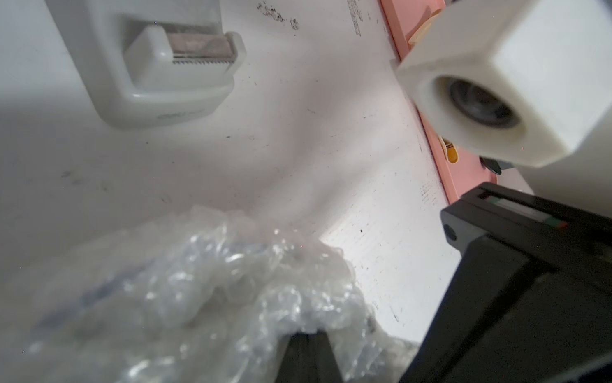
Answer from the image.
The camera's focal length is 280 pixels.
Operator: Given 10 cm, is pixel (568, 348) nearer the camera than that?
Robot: Yes.
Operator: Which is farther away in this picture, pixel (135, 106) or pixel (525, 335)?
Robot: Pixel (135, 106) is the more distant one.
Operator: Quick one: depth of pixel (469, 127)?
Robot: Around 7.1 cm.
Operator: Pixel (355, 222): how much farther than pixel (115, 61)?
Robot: The gap is 12.3 cm.
